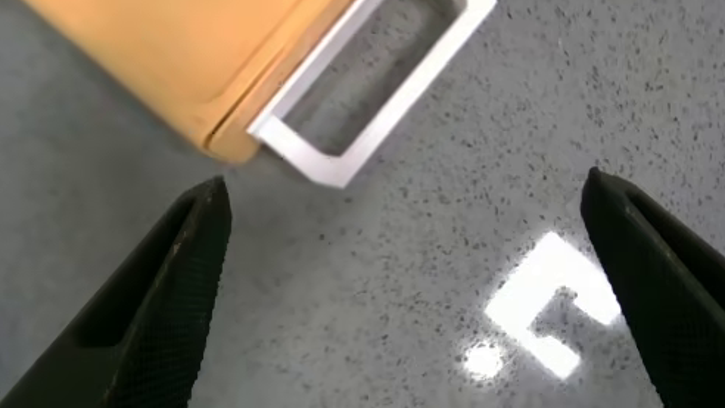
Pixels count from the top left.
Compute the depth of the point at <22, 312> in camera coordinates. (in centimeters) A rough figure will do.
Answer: 29cm.
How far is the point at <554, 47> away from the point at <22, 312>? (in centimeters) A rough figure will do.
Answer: Approximately 37cm.
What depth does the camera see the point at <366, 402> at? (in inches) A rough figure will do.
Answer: Approximately 11in.
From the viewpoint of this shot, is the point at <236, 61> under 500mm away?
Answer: yes
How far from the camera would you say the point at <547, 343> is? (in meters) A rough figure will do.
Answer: It's roughly 0.29m from the lens.
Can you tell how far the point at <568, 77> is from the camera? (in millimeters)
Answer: Close to 298mm.
